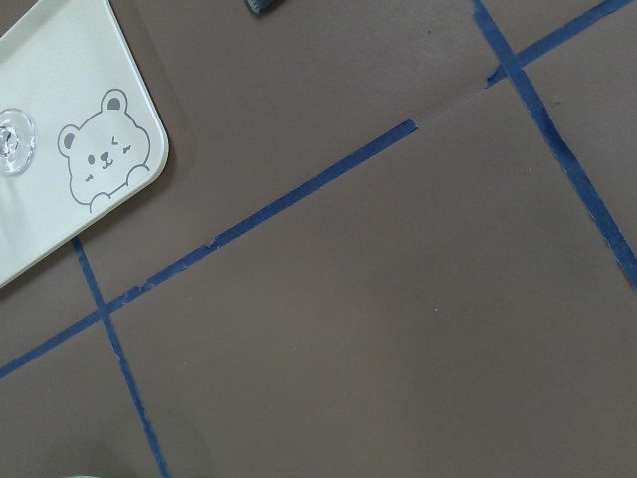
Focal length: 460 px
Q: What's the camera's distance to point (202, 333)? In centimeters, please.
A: 39.1 cm
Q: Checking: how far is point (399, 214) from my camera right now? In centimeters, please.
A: 33.3 cm
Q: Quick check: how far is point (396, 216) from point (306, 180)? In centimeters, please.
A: 7.7 cm
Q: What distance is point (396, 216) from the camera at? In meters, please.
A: 0.334 m
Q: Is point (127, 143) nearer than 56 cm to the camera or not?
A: yes
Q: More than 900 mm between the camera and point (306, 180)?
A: no
